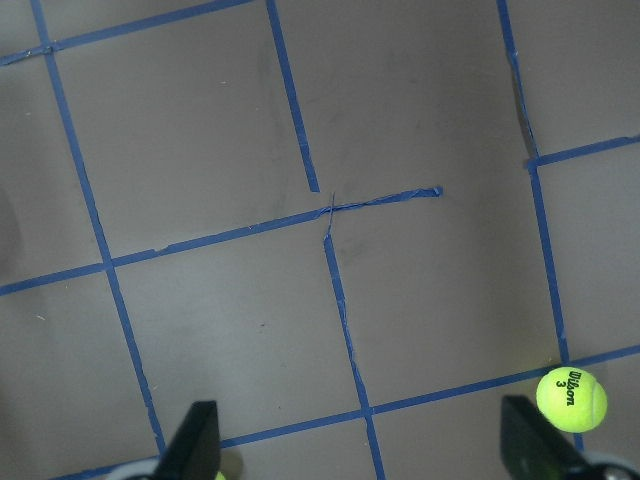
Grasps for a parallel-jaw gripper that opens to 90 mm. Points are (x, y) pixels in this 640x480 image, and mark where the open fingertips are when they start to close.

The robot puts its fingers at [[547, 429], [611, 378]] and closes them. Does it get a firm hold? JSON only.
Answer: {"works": true}

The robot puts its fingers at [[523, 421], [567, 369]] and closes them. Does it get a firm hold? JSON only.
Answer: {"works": false, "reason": "slips"}

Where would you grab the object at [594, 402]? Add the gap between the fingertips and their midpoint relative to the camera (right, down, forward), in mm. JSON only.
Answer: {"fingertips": [[545, 420], [596, 367]], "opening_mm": 80, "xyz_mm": [273, 167, 505]}

